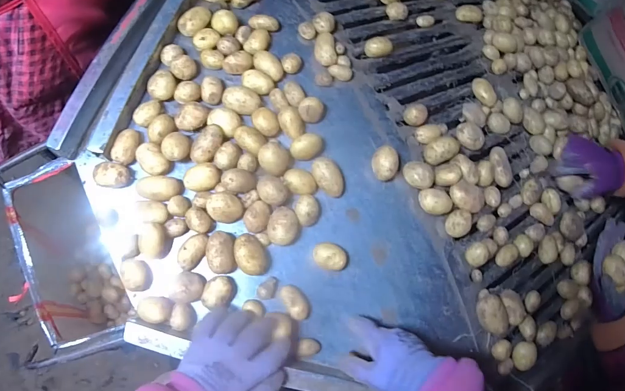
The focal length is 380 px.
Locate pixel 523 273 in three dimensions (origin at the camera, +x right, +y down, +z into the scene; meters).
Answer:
(0.361, 0.110, 0.548)

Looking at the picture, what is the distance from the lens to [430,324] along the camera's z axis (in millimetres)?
491

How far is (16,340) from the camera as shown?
95.3 cm

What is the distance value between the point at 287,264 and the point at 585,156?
0.551 m

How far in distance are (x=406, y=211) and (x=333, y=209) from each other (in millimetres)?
108

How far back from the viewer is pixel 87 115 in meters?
0.444

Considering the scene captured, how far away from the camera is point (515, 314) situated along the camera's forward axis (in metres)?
0.491

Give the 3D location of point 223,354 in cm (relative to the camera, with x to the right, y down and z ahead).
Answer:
(-8.7, 16.0, 34.5)

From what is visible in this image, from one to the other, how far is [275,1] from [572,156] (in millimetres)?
563

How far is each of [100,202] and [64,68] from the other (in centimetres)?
21.2

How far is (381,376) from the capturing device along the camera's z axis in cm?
36.2

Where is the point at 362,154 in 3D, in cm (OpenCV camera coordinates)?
(7.1, -5.8, 52.0)

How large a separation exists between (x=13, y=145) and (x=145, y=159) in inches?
12.00

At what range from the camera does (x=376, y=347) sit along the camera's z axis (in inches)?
15.22

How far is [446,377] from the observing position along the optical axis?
0.321 meters

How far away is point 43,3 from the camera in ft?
1.076

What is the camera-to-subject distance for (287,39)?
0.551m
